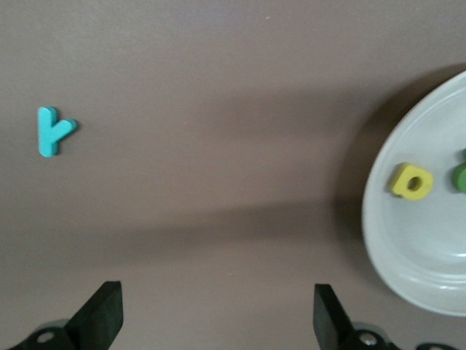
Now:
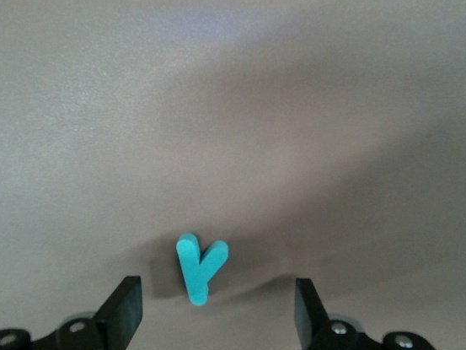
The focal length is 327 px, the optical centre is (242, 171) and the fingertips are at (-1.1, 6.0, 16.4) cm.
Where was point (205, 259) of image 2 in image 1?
[56, 126]
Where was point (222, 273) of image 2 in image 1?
[68, 141]
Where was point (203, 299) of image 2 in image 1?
[48, 154]
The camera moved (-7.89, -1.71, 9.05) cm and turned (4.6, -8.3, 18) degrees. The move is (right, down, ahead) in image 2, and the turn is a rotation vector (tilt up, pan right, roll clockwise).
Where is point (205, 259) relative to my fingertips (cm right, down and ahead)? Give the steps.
In image 1: (56, 126)
Lens distortion: small
With the camera's turn undone = (56, 126) rotated by (-4.6, 8.3, -18) degrees = (113, 203)
Shift in x = 113 - 205 = -92 px
Pixels from centre = 113 - 242 = -129 px
Depth = (focal length · move right - pixels from centre · move ahead) / shift = (327 · (-7.89) - (-129) · 9.05) / (-92) = (-2580.03 - (-1167.45)) / (-92) = -1412.58 / (-92) = 15.4 cm
Right of the camera = (x - centre x) · depth / focal length = (205 - 242) · 15.4 / 327 = -1.7 cm
Down from the camera = (y - centre y) · depth / focal length = (259 - 171) · 15.4 / 327 = 4.1 cm
From the fingertips = (right, down, depth) - fingertips = (-1.7, 4.1, 15.4) - (-1.1, 6.0, 16.4) = (-0.6, -1.9, -1.0) cm
Would the fingertips close on that exact spot? no
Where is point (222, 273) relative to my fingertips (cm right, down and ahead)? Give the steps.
In image 1: (68, 141)
Lens distortion: small
With the camera's turn undone = (68, 141) rotated by (-4.6, 8.3, -18) degrees = (127, 213)
Shift in x = 127 - 222 = -95 px
Pixels from centre = 127 - 242 = -115 px
Depth = (focal length · move right - pixels from centre · move ahead) / shift = (327 · (-7.89) - (-115) · 9.05) / (-95) = (-2580.03 - (-1040.75)) / (-95) = -1539.28 / (-95) = 16.2 cm
Right of the camera = (x - centre x) · depth / focal length = (222 - 242) · 16.2 / 327 = -1.0 cm
Down from the camera = (y - centre y) · depth / focal length = (273 - 171) · 16.2 / 327 = 5.1 cm
From the fingertips = (right, down, depth) - fingertips = (-1.0, 5.1, 16.2) - (-1.1, 6.0, 16.4) = (0.1, -0.9, -0.2) cm
Would the fingertips close on that exact spot? yes
